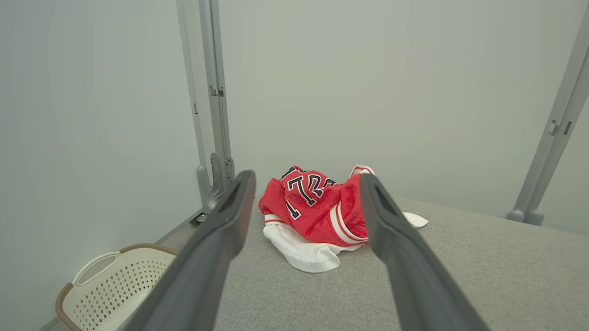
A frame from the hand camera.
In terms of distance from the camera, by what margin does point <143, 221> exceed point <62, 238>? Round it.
7 in
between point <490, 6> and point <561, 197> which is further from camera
point <561, 197>
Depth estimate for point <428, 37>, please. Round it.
24 in
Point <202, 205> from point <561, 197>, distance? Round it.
43 in
